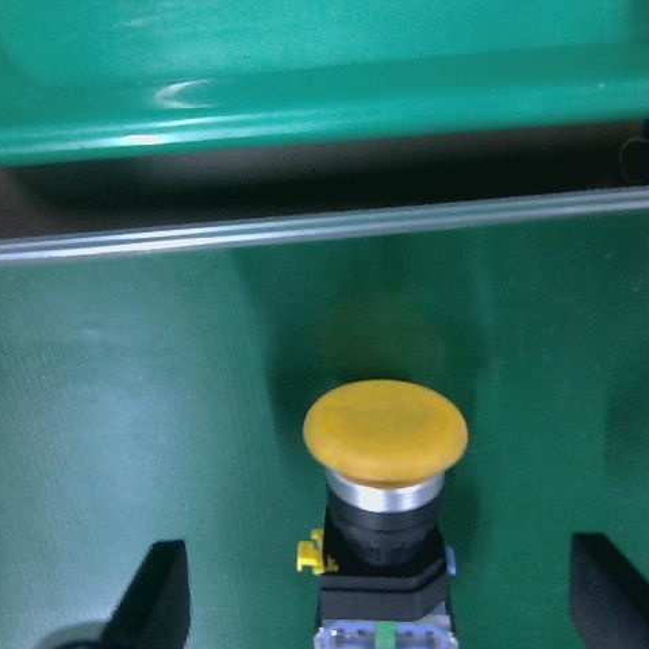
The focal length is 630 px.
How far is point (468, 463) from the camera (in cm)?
17.2
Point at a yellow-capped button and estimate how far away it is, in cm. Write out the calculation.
Position in the image: (384, 433)
Edge pixels: (304, 434), (467, 434)
Span in the image = 467 − 304 = 163 px
True span ≈ 4.1 cm
Depth = focal length × true span / span in the image = 630 × 4.1 / 163 = 15.8 cm
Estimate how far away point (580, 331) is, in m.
0.158
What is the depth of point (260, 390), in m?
0.168
